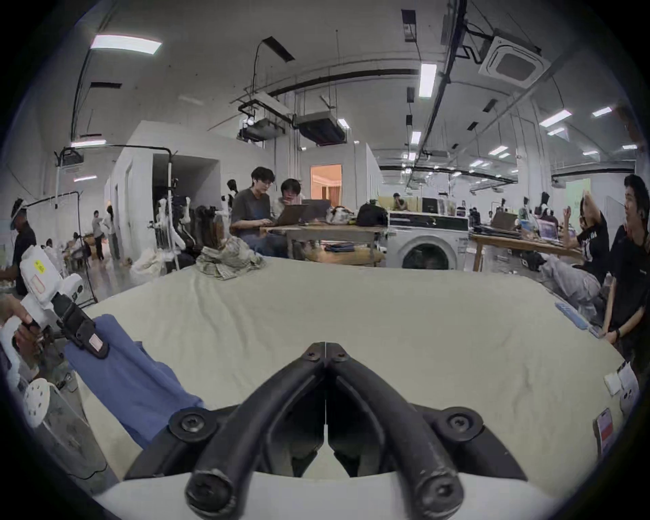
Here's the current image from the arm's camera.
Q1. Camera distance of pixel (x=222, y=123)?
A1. Roughly 4.19 m.

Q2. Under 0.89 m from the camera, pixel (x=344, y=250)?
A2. No.

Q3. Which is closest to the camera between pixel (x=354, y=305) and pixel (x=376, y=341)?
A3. Pixel (x=376, y=341).

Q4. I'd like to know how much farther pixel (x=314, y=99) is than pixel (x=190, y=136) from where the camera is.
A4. Roughly 1.73 m.

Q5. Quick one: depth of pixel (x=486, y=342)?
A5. Roughly 0.33 m.

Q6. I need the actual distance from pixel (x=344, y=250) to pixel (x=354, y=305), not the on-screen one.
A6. Roughly 1.45 m.

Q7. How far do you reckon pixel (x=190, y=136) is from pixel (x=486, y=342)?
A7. Roughly 5.50 m.

